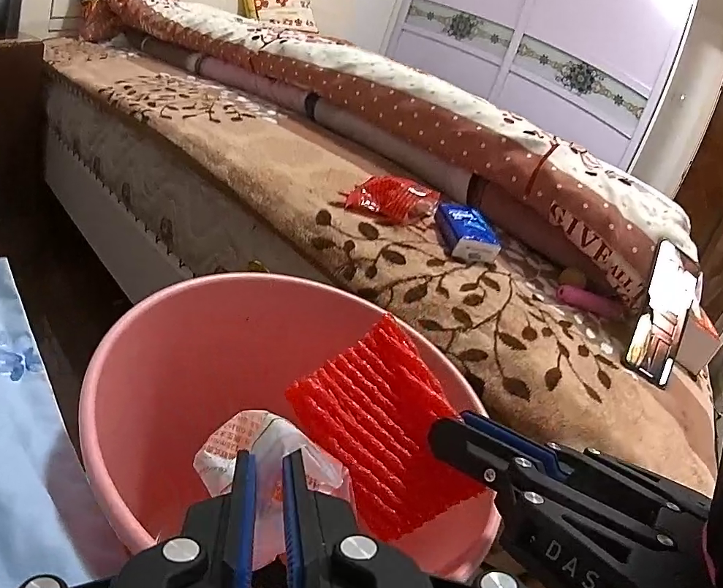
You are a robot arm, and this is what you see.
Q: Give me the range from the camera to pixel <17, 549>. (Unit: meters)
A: Somewhere near 0.122 m.
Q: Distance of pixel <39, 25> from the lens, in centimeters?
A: Somewhere near 113.7 cm.
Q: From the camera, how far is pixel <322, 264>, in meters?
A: Close to 0.461 m.
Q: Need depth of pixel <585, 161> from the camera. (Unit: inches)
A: It's 21.1 in away.
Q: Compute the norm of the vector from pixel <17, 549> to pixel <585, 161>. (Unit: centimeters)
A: Close to 67.0 cm.
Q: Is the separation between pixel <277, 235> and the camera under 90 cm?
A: yes
